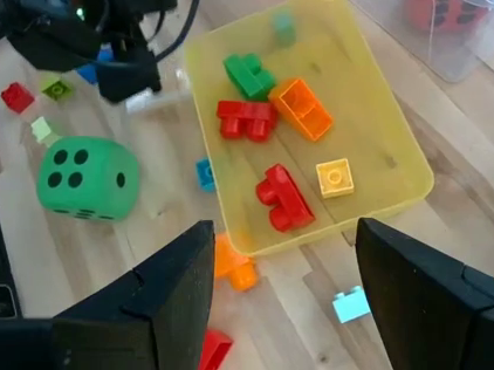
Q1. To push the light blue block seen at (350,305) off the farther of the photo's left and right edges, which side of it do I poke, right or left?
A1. Right

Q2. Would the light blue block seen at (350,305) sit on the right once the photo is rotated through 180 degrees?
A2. No

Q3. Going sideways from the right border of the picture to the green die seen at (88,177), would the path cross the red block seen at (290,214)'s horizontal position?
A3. Yes

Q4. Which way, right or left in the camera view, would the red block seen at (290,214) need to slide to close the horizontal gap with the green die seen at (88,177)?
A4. Left

